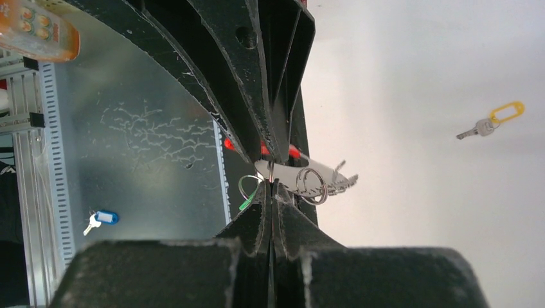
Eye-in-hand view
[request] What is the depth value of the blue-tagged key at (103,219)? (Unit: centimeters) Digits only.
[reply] 53.8
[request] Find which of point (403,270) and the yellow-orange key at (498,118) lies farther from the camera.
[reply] yellow-orange key at (498,118)
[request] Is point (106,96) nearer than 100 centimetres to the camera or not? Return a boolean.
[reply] true
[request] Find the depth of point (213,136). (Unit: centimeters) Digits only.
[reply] 50.4
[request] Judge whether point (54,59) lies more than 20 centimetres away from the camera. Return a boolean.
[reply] true
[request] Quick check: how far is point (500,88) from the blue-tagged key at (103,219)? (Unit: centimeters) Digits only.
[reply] 73.1
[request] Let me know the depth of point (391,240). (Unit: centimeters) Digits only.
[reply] 45.7
